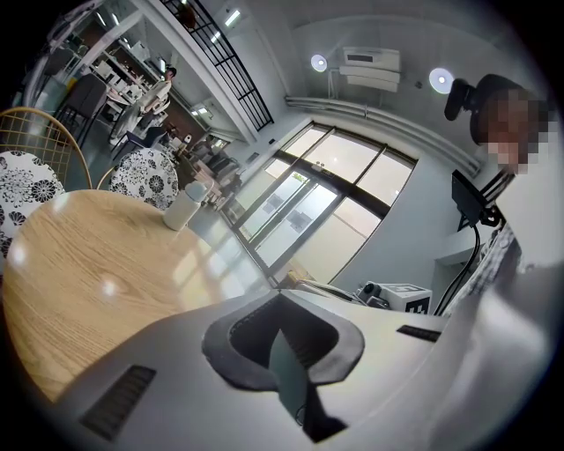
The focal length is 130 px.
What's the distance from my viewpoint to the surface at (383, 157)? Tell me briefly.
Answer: The surface at (383, 157) sits about 2.58 m away.
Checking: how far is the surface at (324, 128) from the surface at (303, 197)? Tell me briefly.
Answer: Approximately 2.62 m.
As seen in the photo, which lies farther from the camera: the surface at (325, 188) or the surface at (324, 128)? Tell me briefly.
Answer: The surface at (324, 128), it's more distant.
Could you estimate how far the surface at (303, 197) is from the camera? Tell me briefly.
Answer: I'd estimate 2.98 m.
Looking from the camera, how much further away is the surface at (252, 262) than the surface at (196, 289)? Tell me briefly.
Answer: It's 2.59 m farther away.
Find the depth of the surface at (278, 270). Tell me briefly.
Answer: 2.65 m from the camera.
